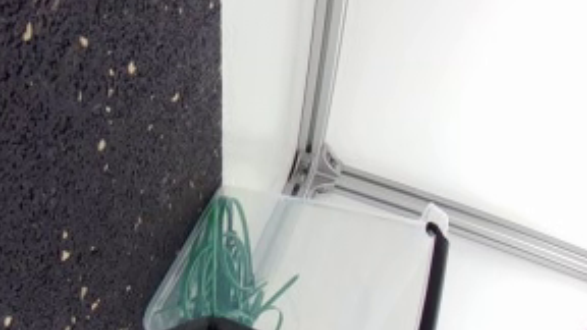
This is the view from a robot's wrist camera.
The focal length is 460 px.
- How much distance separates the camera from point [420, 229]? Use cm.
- About 33 cm.
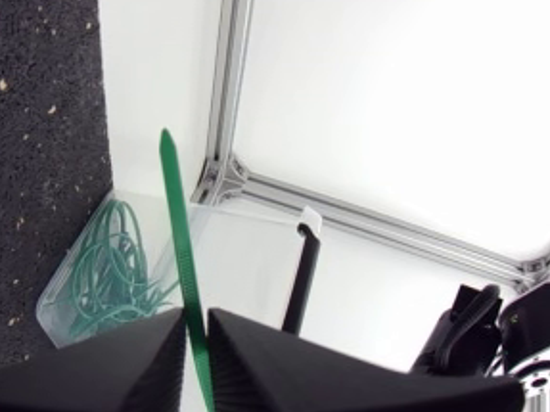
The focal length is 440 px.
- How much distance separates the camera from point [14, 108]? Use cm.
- About 19 cm.
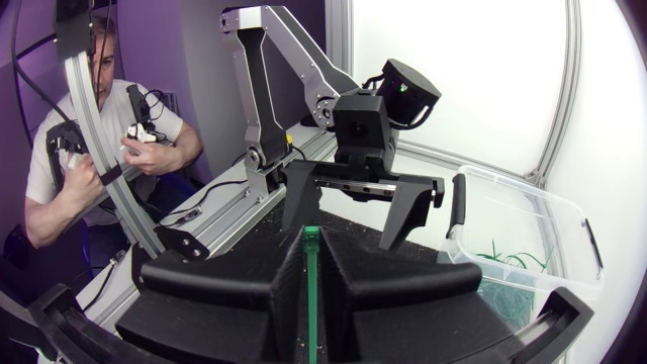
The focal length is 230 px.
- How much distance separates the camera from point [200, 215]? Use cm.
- About 49 cm.
